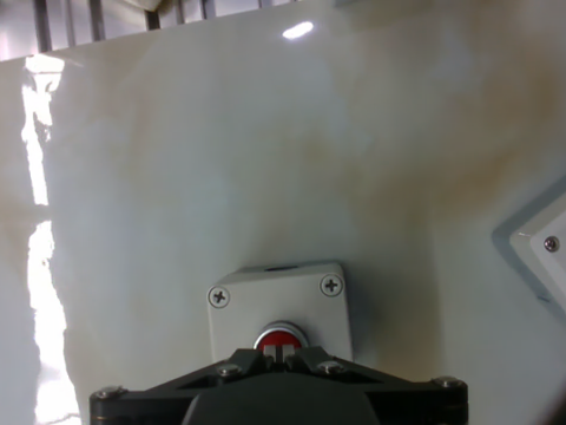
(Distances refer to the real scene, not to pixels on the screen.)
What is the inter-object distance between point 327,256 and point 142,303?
131mm

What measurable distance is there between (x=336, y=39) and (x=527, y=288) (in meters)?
0.205

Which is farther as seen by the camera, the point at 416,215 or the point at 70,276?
the point at 70,276

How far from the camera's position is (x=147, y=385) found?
14.44 inches

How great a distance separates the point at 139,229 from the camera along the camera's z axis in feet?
1.210

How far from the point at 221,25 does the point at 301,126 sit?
0.293ft

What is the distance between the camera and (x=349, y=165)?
0.355m

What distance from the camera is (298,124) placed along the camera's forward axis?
359 mm

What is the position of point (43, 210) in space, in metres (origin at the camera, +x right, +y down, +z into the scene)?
(-0.168, -0.001, 0.376)

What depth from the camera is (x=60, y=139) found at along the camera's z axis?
375 mm

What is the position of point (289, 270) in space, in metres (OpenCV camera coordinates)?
(0.004, 0.034, 0.312)

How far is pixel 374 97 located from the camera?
0.354 metres

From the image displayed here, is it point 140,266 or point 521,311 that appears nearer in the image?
point 521,311

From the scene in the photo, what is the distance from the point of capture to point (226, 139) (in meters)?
0.363

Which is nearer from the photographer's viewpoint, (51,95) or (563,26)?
(563,26)

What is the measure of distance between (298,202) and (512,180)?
0.139 meters

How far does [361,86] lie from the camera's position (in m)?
0.355

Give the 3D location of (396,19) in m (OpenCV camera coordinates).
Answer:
(0.076, -0.128, 0.354)

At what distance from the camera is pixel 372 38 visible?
0.355 meters

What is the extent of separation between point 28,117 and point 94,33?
7.5 centimetres

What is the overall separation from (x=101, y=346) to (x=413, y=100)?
0.269m
